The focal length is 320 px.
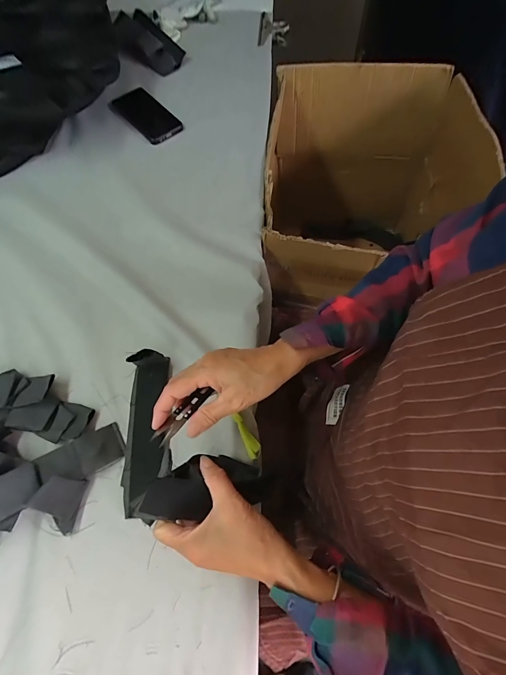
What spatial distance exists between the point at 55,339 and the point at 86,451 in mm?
182

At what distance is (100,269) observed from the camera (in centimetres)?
50.9

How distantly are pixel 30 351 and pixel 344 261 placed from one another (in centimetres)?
50.2

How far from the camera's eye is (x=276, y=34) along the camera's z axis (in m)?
0.709

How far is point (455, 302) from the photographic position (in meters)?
0.229

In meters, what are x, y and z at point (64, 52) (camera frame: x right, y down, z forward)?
(-0.331, -0.500, 0.565)

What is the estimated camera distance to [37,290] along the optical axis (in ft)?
1.639

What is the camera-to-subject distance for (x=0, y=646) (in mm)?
341

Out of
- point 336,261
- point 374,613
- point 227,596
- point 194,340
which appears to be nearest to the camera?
point 374,613

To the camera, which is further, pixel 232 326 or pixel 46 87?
pixel 46 87

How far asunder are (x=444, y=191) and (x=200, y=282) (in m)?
0.710

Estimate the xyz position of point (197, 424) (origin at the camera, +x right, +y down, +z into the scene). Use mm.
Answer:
(-53, 83, 306)

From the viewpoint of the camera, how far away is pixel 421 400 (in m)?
0.232

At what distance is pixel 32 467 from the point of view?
0.375m

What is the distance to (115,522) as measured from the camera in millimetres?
383

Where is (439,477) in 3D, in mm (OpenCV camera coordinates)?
(117, 88, 203)

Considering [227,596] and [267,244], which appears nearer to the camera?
[227,596]

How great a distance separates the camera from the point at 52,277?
0.505 metres

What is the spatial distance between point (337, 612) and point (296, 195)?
0.987m

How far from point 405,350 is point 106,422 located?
37.4cm

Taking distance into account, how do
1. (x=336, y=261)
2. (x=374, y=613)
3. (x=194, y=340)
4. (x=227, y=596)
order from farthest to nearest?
1. (x=336, y=261)
2. (x=194, y=340)
3. (x=227, y=596)
4. (x=374, y=613)

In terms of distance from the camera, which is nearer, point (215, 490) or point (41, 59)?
point (215, 490)

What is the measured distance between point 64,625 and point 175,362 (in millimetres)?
310
